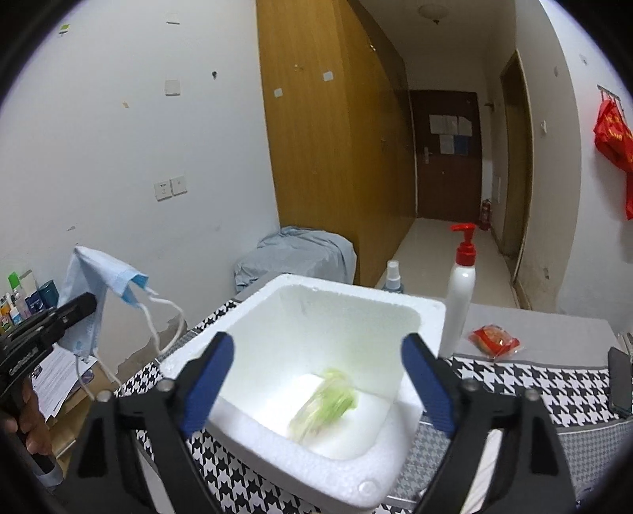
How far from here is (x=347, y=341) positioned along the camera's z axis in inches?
9.94

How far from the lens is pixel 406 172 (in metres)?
2.705

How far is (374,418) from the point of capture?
0.768ft

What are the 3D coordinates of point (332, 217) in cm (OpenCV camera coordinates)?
(9.3, -32.0, 148.6)

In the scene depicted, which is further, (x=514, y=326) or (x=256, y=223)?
(x=256, y=223)

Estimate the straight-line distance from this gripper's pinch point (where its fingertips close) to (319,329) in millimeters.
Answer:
141

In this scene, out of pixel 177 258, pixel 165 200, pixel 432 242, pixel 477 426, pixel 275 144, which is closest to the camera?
pixel 477 426

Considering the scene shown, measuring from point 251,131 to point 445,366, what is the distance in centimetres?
158.8

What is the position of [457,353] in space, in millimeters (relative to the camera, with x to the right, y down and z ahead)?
(221, 133, 320)

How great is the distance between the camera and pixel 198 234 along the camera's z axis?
3.738ft

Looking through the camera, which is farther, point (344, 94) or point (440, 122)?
point (440, 122)

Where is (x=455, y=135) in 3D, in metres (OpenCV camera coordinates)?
(1.994, -1.940, 2.692)

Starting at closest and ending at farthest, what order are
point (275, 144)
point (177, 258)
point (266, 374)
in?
1. point (266, 374)
2. point (177, 258)
3. point (275, 144)

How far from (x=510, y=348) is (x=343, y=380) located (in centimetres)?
26.8

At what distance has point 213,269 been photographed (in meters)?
1.263

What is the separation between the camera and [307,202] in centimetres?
152.1

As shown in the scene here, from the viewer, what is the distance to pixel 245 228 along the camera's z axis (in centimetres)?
142.5

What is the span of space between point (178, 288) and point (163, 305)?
0.386ft

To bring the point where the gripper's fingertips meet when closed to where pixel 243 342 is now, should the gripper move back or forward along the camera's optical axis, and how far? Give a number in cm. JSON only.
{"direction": "forward", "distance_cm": 8.2}

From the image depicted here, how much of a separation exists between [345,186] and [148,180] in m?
1.050

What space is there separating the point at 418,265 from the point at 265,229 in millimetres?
1470

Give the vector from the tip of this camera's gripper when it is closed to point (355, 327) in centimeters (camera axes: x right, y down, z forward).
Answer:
(3.7, 2.3, 11.1)

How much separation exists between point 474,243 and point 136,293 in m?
3.242

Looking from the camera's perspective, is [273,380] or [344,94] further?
[344,94]

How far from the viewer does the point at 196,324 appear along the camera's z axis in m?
1.193

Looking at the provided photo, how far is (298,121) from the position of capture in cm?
128.1

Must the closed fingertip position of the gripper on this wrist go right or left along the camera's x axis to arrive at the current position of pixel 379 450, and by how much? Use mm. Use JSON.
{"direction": "right", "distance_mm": 29}
